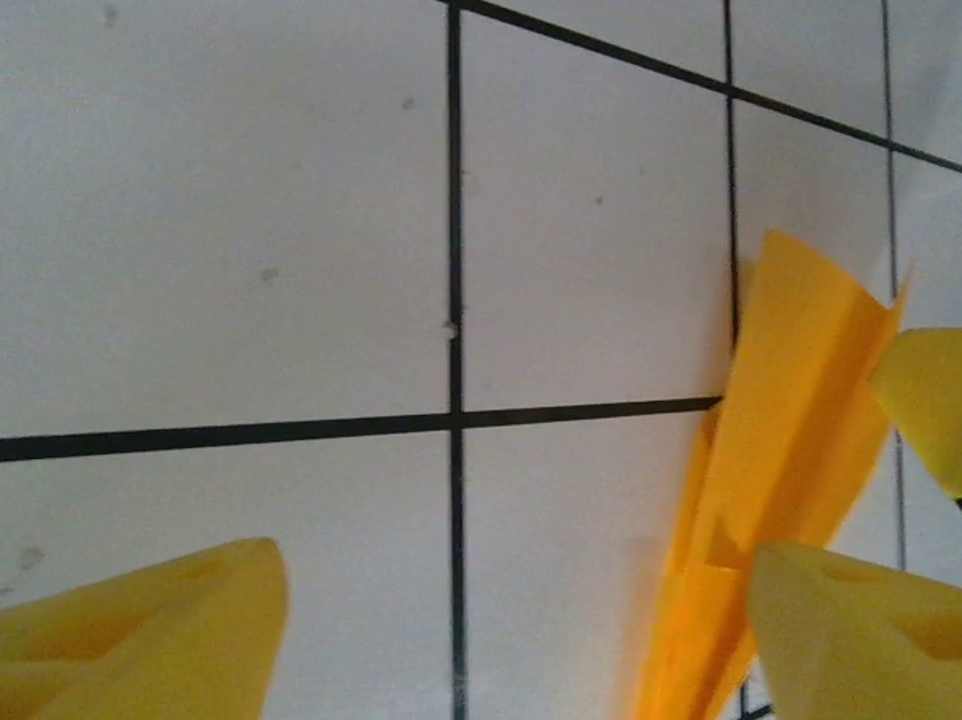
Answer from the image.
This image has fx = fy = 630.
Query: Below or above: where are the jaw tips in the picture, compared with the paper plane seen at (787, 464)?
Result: The jaw tips appear below the paper plane seen at (787, 464) in the picture.
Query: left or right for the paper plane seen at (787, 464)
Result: Right.
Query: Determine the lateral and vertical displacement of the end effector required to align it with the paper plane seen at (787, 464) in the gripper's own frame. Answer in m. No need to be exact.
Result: Shift 0.09 m to the right and 0.06 m down.
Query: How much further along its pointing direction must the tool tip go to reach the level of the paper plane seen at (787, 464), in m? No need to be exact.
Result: 0.10 m or so.
